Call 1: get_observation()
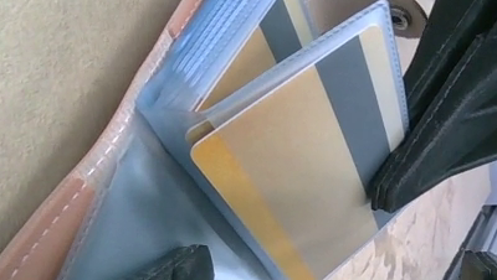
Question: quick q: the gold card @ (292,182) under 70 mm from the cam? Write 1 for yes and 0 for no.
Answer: 0

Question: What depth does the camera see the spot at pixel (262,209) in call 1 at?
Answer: around 148 mm

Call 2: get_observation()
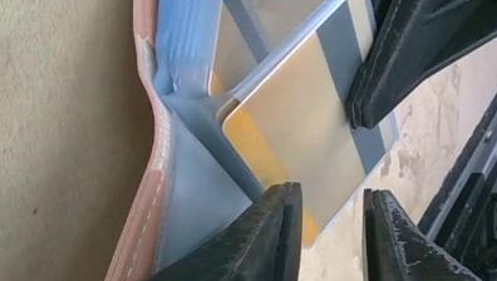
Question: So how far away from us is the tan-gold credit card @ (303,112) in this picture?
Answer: around 153 mm

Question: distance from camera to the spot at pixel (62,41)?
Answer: around 171 mm

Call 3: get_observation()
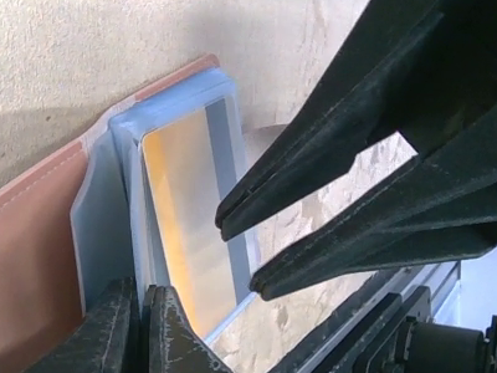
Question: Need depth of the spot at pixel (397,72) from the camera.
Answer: around 152 mm

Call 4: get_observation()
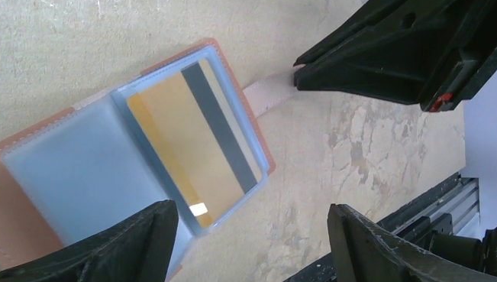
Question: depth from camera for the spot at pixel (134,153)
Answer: around 169 mm

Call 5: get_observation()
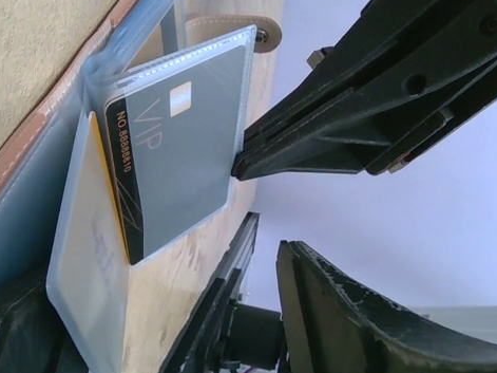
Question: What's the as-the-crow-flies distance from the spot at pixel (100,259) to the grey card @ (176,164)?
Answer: around 44 mm

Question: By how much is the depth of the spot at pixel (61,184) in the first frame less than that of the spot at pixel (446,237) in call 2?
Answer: 257 mm

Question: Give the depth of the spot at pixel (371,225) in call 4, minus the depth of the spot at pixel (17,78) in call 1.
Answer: -22 mm

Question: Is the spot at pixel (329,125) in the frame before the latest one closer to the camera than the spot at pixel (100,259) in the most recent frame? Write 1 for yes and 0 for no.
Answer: 0

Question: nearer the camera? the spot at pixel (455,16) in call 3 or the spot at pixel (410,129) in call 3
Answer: the spot at pixel (455,16) in call 3

